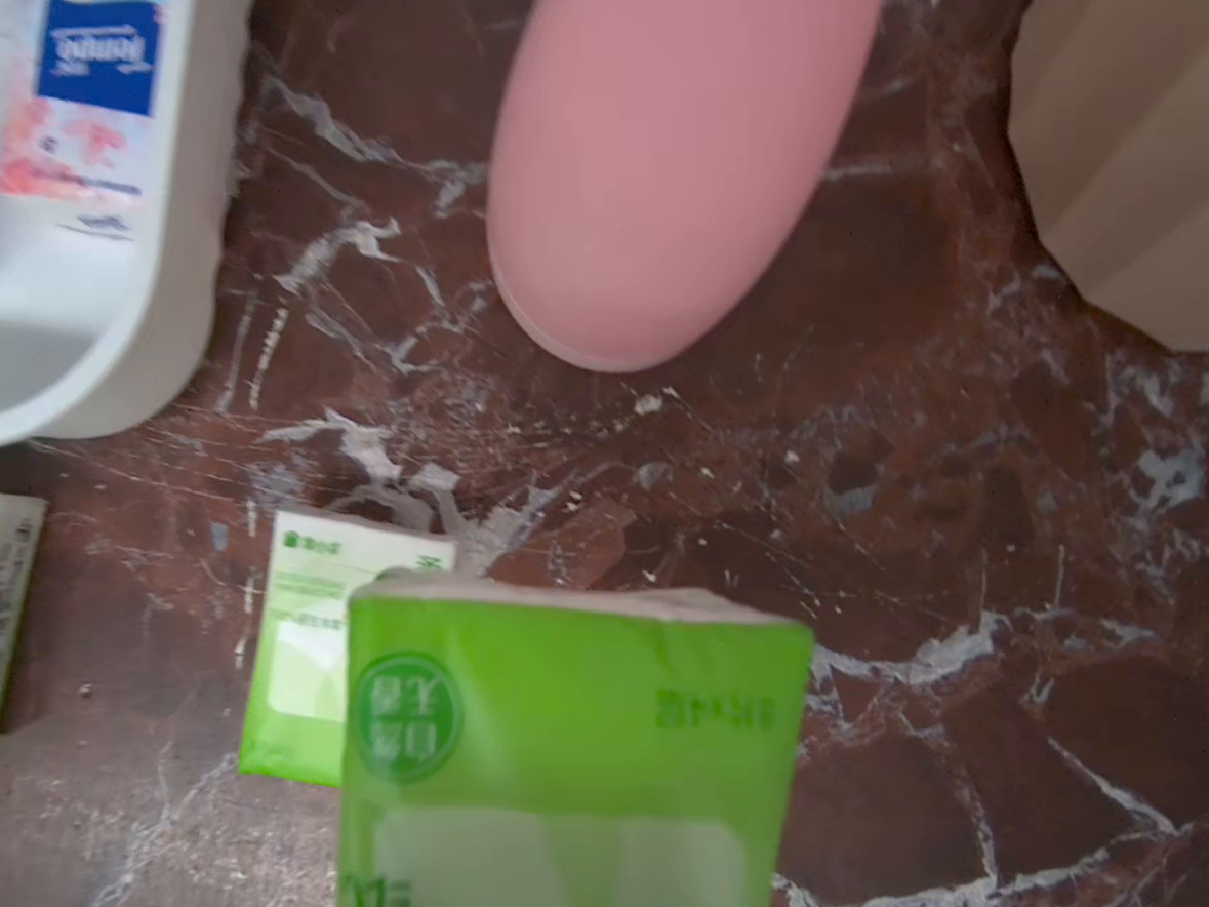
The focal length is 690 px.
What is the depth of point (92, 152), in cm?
19.1
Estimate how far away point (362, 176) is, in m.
0.23
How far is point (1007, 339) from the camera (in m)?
0.24
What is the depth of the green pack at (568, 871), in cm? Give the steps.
Physical span ≈ 4.6 cm
Edges: (338, 860), (772, 881)
Span in pixels = √((772 − 338)² + (881 − 860)²) = 435 px
Depth = focal length × physical span ÷ span in pixels = 690 × 4.6 ÷ 435 = 7.3 cm
